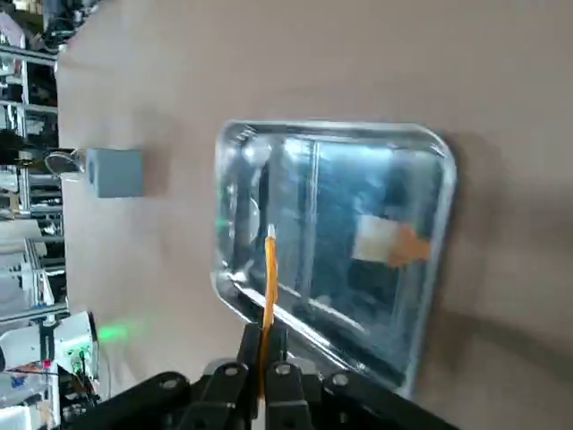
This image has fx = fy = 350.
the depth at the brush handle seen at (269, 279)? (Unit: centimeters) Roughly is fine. 20 cm
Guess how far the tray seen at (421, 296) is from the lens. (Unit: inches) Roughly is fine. 9 in
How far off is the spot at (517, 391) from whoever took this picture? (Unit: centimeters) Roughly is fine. 19 cm
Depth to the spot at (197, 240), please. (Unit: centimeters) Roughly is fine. 50 cm
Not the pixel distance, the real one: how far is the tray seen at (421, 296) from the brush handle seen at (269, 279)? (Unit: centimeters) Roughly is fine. 10 cm
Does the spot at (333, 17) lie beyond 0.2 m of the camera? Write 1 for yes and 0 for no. 1
